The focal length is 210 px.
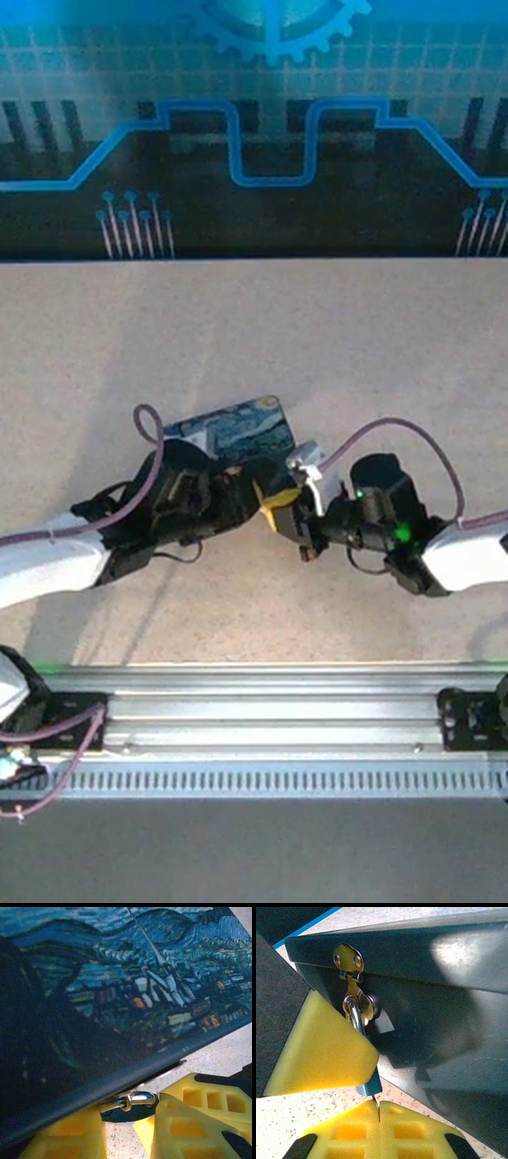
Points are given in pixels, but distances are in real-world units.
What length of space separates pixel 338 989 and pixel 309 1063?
5.9cm

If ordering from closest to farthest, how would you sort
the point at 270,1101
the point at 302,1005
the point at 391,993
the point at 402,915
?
the point at 302,1005 < the point at 391,993 < the point at 270,1101 < the point at 402,915

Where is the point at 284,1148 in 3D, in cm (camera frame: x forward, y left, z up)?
(17.0, 8.3, -9.8)

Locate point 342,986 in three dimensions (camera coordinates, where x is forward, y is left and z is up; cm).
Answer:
(10.7, 2.0, 2.4)

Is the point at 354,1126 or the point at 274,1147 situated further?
the point at 274,1147

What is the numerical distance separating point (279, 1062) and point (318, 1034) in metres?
0.014

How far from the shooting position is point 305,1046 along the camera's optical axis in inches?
2.41

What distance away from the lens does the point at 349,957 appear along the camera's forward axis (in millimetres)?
85

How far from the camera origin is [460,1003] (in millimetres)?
67

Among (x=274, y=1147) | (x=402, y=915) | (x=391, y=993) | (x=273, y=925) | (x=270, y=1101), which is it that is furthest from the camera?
(x=273, y=925)

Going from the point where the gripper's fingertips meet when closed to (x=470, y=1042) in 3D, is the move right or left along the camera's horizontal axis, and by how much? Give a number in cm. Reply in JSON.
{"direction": "right", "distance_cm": 3.1}

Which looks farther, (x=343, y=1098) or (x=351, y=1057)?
(x=343, y=1098)

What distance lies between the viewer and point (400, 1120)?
0.072 meters

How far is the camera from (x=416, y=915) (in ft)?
1.185

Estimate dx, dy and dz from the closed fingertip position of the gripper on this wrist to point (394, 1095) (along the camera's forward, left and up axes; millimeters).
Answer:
(76, -11, -16)

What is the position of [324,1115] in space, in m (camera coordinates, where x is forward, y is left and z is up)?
(0.177, 0.050, -0.072)

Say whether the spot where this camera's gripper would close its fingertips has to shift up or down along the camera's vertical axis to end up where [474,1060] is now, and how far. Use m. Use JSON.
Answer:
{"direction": "up", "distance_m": 0.026}

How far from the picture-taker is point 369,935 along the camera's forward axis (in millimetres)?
73

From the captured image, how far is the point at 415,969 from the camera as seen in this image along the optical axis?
0.067 metres

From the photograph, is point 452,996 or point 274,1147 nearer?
point 452,996

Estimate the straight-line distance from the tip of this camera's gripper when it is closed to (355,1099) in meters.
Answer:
0.091

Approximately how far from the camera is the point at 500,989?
0.052 m

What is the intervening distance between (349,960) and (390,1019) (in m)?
0.031

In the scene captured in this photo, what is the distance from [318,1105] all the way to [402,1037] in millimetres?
130

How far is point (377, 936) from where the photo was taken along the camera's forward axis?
0.232ft

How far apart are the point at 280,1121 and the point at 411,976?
188 mm

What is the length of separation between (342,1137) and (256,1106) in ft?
0.597
